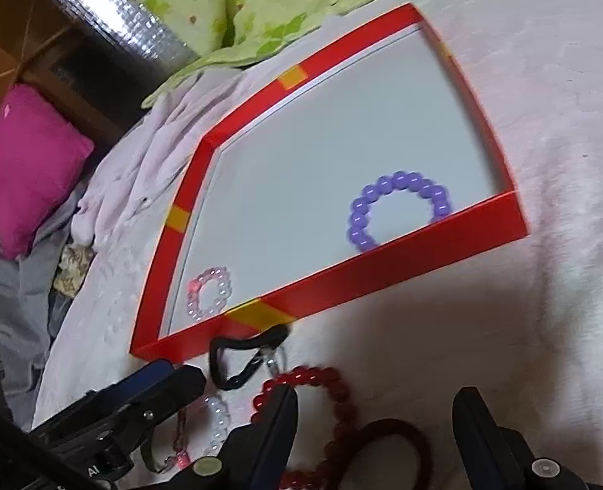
### Along the viewing direction, how far away is the point at column 62, row 273? Use mm. Return JSON.
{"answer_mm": 712}

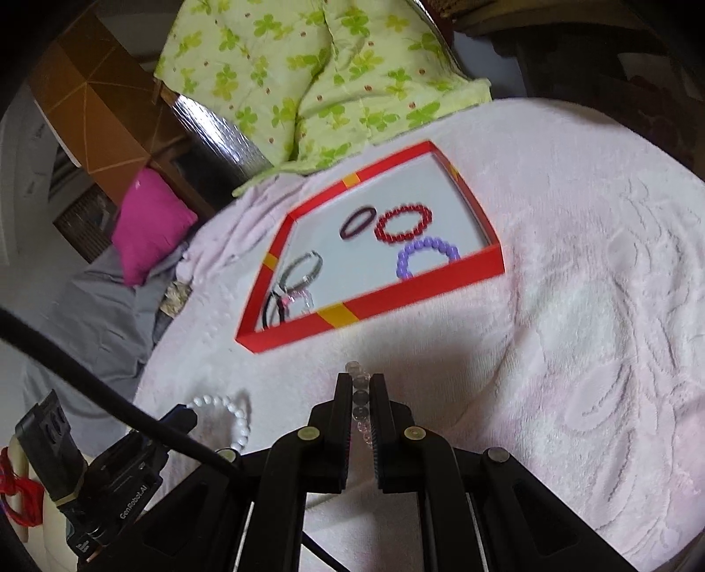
### Along the viewing direction, how far away is the point at column 257, row 146? Use mm. Return JSON.
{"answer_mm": 786}

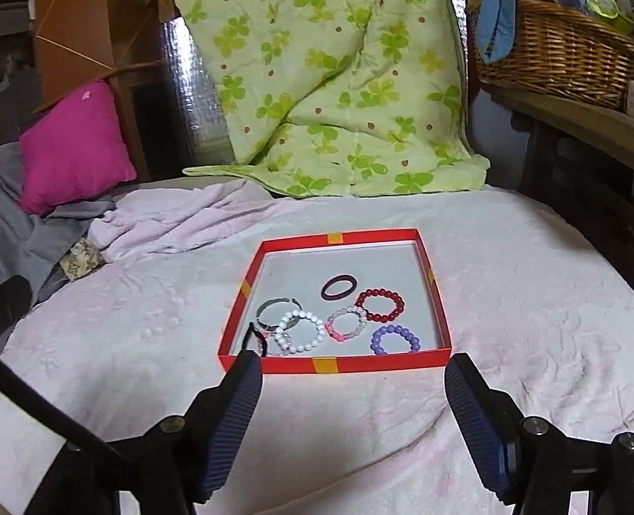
### Along the viewing direction, how far away is the point at column 450, row 150? Use mm. Return JSON.
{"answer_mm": 903}

